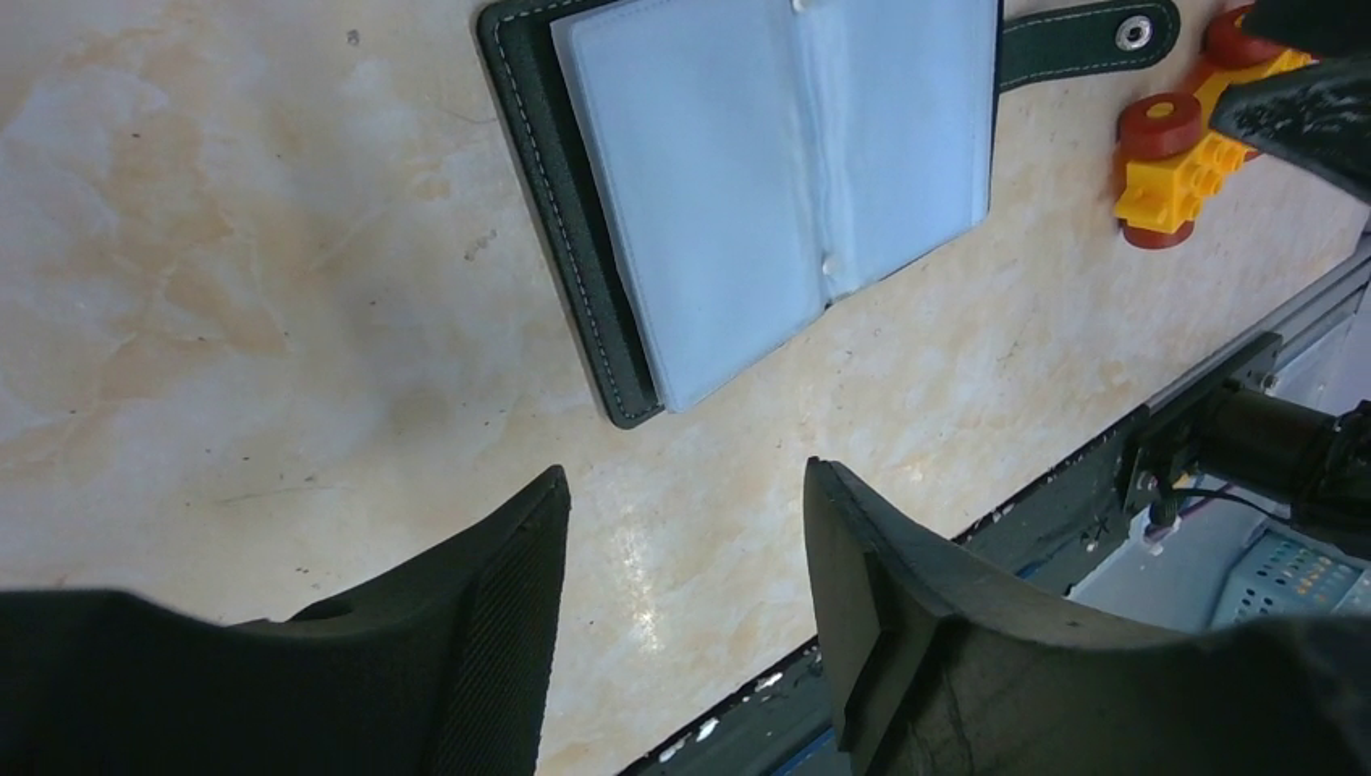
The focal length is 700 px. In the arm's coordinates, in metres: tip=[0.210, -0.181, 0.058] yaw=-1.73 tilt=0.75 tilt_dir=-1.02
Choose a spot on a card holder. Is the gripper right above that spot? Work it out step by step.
Card holder: pixel (1054, 44)
Where the gripper would land: (597, 405)
Offset right in the image: about 0.161 m
Offset up in the image: about 0.091 m
Image right, in the arm's axes = (cos(yaw), sin(yaw)) = (cos(-1.73), sin(-1.73)) = (-0.159, -0.987)
Image up, in the arm's axes = (-sin(yaw), cos(yaw)) = (0.987, -0.159)
Move = offset right * image right + offset up * image up = 0.161 * (-0.159, -0.987) + 0.091 * (0.987, -0.159) = (0.064, -0.173) m
Target = tip + move = (0.210, -0.181) + (0.064, -0.173) = (0.274, -0.354) m
Length of the move = sqrt(0.064^2 + (-0.173)^2) = 0.184 m
Lined up (within 0.02 m)? 0.184 >= 0.02, so no
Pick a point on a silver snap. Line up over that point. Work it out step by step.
Silver snap: pixel (1130, 41)
Where the gripper would land: (597, 405)
Offset right in the image: about 0.177 m
Offset up in the image: about 0.091 m
Image right, in the arm's axes = (cos(yaw), sin(yaw)) = (cos(-1.73), sin(-1.73)) = (-0.159, -0.987)
Image up, in the arm's axes = (-sin(yaw), cos(yaw)) = (0.987, -0.159)
Move = offset right * image right + offset up * image up = 0.177 * (-0.159, -0.987) + 0.091 * (0.987, -0.159) = (0.062, -0.189) m
Target = tip + move = (0.210, -0.181) + (0.062, -0.189) = (0.272, -0.370) m
Length of the move = sqrt(0.062^2 + (-0.189)^2) = 0.199 m
Already lined up (within 0.02 m)? 0.199 >= 0.02, so no
